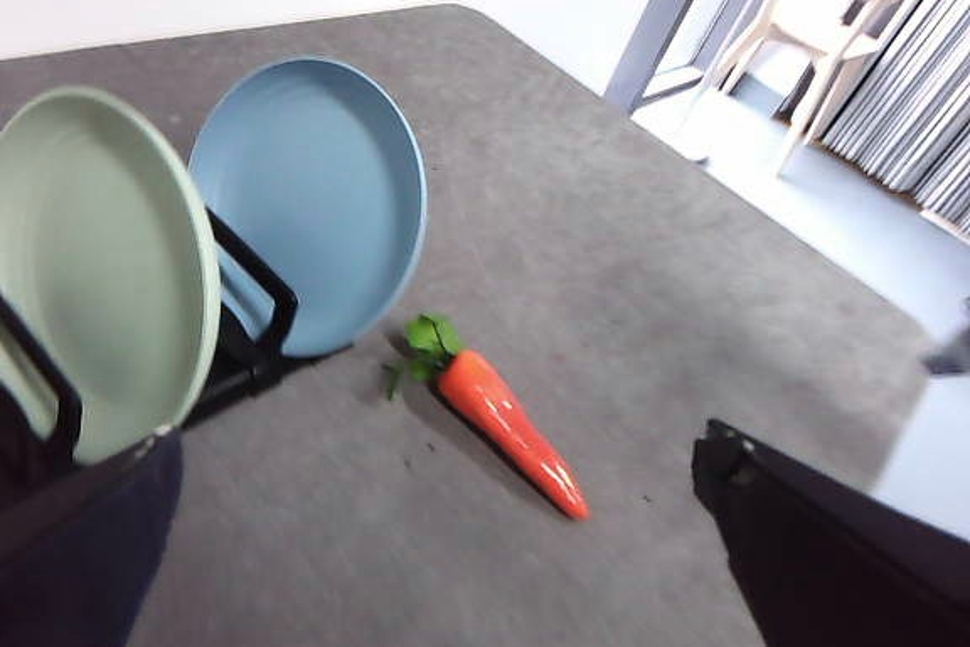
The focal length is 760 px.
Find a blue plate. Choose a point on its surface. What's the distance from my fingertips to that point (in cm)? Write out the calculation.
Where the fingertips would meet: at (443, 448), depth ≈ 13.3 cm
Blue plate: at (305, 154), depth ≈ 53.0 cm
Forward = object depth − fingertip depth = 53.0 − 13.3 = 39.7 cm
Right of the fingertips ≈ -9.6 cm
Down from the fingertips ≈ -12.4 cm
Total distance = √(forward² + right² + down²) = √(39.7² + (-9.6)² + (-12.4)²) = 42.7 cm
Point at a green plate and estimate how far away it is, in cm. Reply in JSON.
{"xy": [91, 238], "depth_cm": 44.1}
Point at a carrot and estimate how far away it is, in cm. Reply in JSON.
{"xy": [462, 376], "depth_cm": 54.7}
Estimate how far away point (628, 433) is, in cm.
60.4
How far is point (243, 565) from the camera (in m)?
0.437
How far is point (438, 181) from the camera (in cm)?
77.3
